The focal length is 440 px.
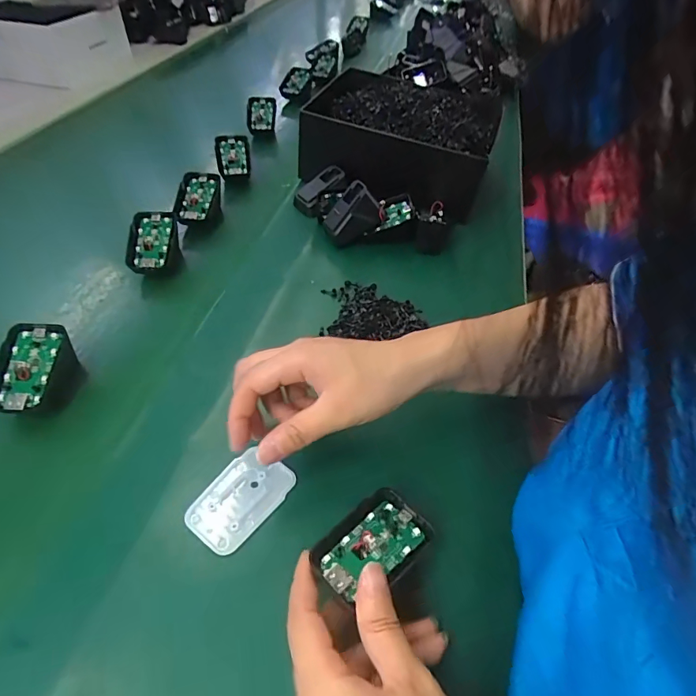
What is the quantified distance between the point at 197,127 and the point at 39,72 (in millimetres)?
485

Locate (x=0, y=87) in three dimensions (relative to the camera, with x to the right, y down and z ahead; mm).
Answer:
(-589, -440, 746)

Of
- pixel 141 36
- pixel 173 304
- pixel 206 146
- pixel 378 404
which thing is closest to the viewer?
pixel 378 404

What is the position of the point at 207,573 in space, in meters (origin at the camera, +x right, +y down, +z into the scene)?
(-0.085, 0.136, 0.266)

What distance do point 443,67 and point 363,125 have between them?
0.337 meters

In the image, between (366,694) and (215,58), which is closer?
(366,694)

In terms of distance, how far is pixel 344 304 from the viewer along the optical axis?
0.438 metres

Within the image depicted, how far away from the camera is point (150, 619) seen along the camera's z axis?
0.814 ft

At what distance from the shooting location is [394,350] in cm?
27.8

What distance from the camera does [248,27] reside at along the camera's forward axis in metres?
1.102

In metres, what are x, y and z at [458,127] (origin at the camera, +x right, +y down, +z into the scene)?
(0.137, -0.274, 0.548)

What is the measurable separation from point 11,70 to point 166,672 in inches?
35.70

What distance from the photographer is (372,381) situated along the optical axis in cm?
26.0

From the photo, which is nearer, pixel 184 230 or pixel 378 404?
pixel 378 404

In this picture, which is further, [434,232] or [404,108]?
[404,108]

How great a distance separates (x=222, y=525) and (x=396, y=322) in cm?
22.9

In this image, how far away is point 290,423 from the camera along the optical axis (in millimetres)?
270

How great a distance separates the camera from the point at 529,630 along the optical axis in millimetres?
210

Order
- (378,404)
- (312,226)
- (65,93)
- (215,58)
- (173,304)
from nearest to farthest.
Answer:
(378,404)
(173,304)
(312,226)
(65,93)
(215,58)

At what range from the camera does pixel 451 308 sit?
1.820 ft

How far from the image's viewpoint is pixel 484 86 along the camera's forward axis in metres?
0.798

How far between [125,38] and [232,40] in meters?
0.300

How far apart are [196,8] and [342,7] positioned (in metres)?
1.036
